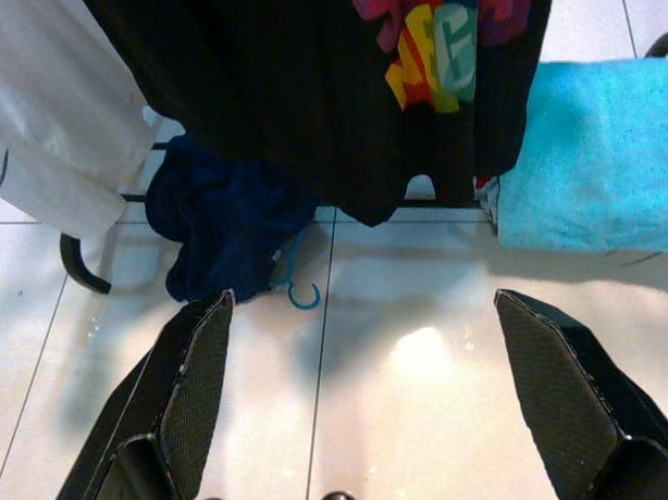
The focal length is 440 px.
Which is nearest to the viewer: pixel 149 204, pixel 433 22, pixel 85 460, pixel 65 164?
pixel 85 460

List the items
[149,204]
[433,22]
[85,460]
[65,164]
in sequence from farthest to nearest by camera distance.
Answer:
[149,204]
[65,164]
[433,22]
[85,460]

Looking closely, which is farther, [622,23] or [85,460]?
[622,23]

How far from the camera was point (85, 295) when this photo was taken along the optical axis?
0.889m

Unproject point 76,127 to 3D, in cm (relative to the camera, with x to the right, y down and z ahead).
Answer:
(-33.3, -15.9, 55.9)

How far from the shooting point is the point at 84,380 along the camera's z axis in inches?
32.27

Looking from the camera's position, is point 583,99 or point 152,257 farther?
point 152,257

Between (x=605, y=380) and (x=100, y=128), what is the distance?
2.148ft

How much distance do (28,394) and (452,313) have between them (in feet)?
2.642

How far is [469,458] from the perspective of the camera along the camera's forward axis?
0.652m

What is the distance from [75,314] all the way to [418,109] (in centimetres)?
78.9

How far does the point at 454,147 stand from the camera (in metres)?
0.487

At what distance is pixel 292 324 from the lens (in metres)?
0.782

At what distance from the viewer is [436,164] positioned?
1.731 feet

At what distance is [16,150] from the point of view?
20.24 inches

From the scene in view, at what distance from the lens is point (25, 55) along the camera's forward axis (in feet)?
1.564

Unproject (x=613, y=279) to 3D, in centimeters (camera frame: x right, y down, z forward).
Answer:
(44.3, 4.7, 69.7)

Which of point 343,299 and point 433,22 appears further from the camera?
point 343,299

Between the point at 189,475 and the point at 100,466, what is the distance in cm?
2.0

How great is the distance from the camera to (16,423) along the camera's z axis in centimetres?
81.3

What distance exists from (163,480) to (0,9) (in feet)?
1.856

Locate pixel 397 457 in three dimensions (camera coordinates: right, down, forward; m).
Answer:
(0.097, 0.316, 0.672)

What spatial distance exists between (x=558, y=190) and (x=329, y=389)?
1.509 ft
